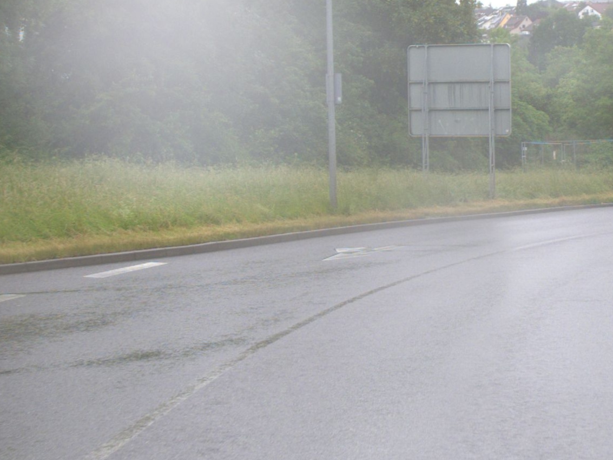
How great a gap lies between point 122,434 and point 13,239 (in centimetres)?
1469

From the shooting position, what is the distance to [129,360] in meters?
14.0

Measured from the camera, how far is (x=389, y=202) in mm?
41830

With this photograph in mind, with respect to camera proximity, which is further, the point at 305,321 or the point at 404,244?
the point at 404,244

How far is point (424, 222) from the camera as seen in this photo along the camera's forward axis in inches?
1555

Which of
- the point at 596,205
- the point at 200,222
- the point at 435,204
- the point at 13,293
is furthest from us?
the point at 596,205

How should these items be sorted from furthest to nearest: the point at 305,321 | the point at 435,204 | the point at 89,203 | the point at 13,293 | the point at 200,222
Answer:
1. the point at 435,204
2. the point at 200,222
3. the point at 89,203
4. the point at 13,293
5. the point at 305,321

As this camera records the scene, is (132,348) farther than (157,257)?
No

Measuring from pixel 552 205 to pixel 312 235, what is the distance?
1899 cm

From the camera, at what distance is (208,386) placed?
12471mm

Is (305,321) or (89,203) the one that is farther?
(89,203)

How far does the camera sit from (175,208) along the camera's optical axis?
101 feet

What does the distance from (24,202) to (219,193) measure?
10.5 metres

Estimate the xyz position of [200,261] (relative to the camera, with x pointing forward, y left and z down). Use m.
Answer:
(25.87, 1.47, 0.44)

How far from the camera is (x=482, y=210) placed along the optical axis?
1747 inches

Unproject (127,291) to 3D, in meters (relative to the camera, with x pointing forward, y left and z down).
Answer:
(20.38, 1.95, 0.67)

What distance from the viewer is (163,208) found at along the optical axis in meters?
30.2

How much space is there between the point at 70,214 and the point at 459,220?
16.7 m

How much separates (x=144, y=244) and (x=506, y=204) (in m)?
21.9

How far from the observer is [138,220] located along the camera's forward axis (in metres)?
29.0

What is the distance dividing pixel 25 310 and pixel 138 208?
11503mm

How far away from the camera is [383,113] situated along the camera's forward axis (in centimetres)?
7500

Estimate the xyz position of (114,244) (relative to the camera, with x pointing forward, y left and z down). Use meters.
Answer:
(25.35, 2.61, 0.20)
